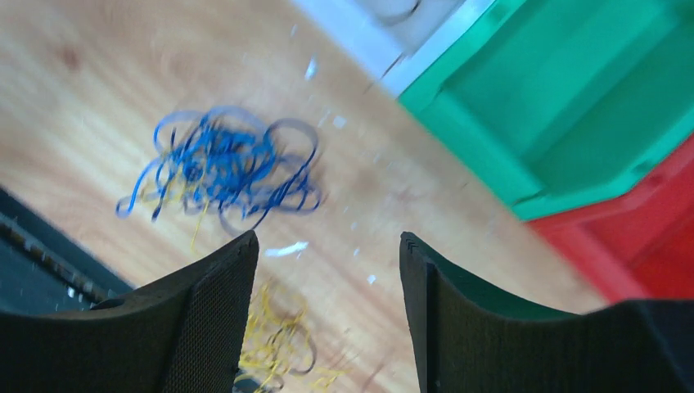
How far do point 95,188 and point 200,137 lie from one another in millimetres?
96

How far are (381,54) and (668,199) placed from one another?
0.808ft

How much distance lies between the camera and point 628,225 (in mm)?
268

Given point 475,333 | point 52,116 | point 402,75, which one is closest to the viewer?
point 475,333

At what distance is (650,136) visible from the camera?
19.0 cm

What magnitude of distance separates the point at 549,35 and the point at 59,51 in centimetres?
34.7

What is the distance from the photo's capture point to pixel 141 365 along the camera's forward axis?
0.063 m

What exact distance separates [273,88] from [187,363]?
0.208 metres

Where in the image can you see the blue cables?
(225, 164)

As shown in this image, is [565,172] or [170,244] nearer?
[565,172]

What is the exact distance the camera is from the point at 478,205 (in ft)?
0.889

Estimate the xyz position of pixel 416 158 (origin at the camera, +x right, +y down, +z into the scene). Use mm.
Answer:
(55, -27, 264)

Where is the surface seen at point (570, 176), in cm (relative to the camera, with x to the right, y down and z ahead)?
(14.1, -1.1, 21.8)

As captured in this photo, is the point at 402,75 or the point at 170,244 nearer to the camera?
the point at 402,75

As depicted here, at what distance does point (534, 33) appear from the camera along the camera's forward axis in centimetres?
24.2

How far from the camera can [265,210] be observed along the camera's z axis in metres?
0.272

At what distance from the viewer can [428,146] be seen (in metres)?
0.262

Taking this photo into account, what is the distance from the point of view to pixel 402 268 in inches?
5.68
